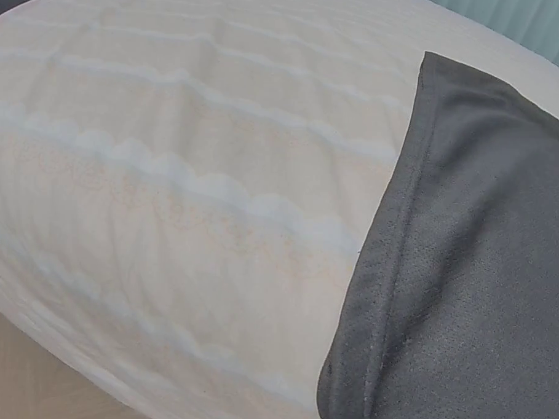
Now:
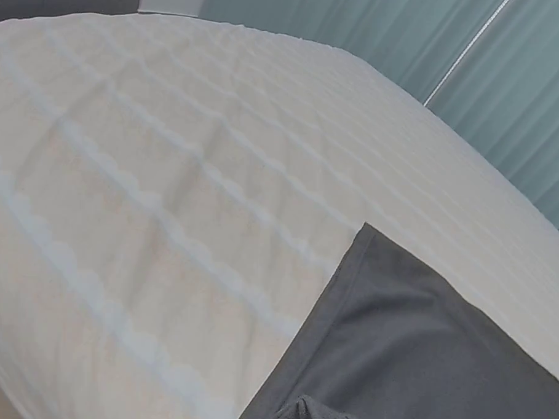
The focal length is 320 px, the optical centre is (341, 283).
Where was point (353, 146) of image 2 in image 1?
[357, 20]
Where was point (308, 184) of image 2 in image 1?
[329, 47]
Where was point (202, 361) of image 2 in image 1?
[287, 187]
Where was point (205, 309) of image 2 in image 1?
[271, 144]
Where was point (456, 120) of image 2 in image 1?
[444, 0]
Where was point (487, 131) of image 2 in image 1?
[480, 2]
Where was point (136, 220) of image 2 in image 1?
[166, 94]
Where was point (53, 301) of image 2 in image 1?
[94, 180]
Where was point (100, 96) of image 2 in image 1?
[87, 33]
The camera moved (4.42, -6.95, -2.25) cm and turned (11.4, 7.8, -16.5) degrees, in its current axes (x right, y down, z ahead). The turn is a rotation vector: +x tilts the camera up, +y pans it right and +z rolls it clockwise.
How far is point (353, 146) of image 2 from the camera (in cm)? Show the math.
In image 1: (357, 20)
Lens distortion: too large to triangulate
Depth ≈ 47.7 cm
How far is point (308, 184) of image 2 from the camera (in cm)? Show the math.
In image 1: (329, 47)
Lens distortion: too large to triangulate
Depth ≈ 34.0 cm
